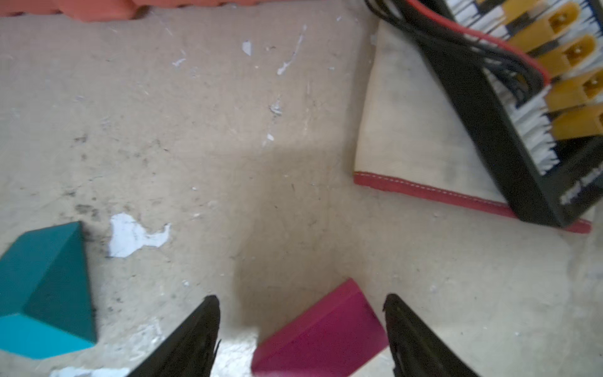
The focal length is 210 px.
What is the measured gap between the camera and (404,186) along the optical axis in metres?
0.10

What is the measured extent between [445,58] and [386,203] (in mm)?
69

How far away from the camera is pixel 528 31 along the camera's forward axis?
0.09 meters

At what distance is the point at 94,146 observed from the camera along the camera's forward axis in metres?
0.11

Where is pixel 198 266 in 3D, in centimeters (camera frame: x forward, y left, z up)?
(10.9, 5.2, -3.8)

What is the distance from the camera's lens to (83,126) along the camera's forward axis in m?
0.11

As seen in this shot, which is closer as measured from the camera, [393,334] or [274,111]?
[393,334]

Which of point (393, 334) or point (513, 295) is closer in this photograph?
point (393, 334)

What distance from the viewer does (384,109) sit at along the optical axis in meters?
0.10

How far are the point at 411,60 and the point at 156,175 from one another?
140 mm

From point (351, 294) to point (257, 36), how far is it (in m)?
0.13

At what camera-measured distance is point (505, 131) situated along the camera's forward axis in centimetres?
9.4

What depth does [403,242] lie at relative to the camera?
0.12 m

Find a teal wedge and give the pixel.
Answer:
[46, 291]

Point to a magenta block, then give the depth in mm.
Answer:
[319, 329], 97 mm

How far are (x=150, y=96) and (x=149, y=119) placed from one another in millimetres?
11

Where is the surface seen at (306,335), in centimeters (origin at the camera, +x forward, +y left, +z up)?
(9.6, -0.3, -6.3)

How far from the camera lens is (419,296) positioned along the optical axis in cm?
11.4
